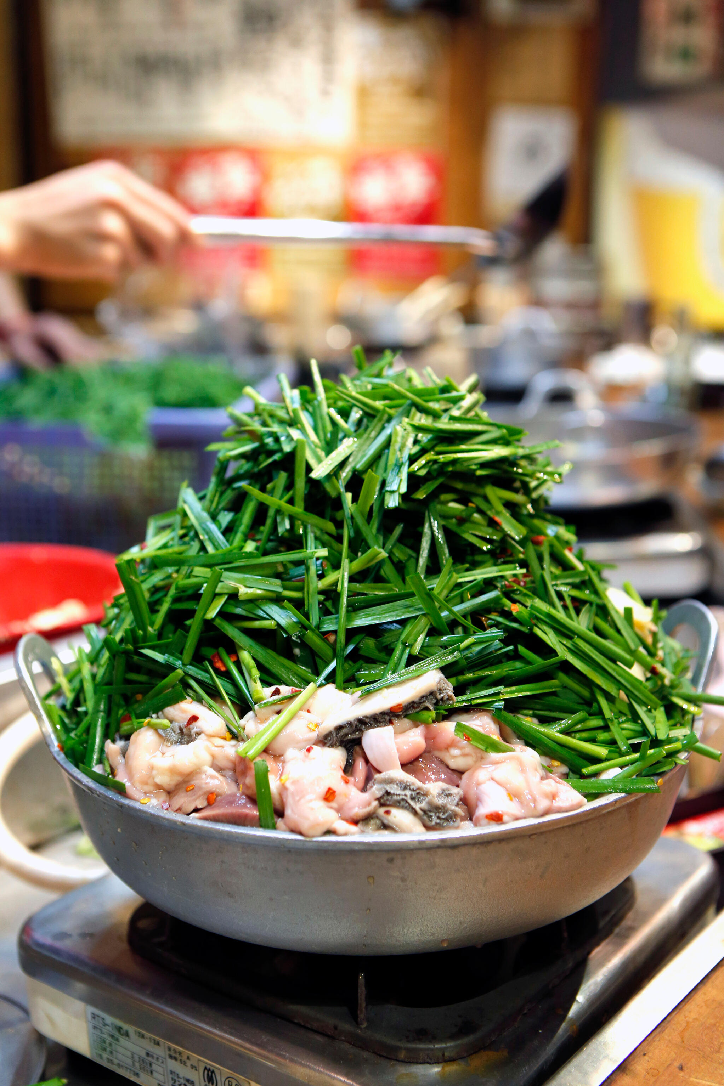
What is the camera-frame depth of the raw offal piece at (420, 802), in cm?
102.0
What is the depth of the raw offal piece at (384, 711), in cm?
107.1
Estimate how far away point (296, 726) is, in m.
1.087
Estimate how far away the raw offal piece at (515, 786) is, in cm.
102.0
